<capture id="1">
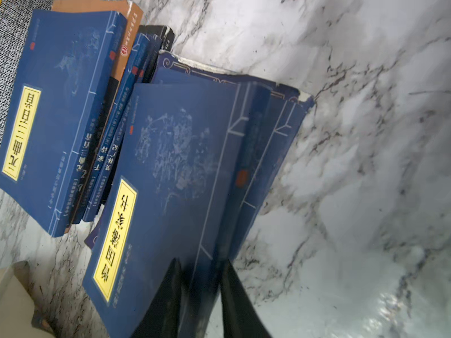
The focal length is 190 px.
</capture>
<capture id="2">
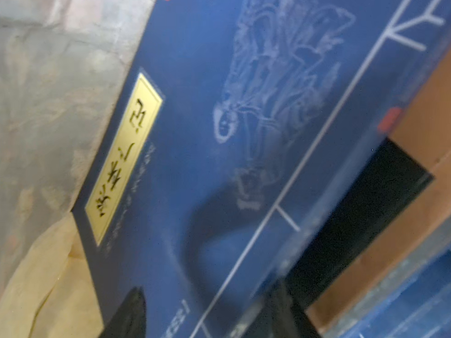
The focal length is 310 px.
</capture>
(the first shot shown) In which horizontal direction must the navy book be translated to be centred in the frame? Right
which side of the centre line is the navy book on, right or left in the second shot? Right
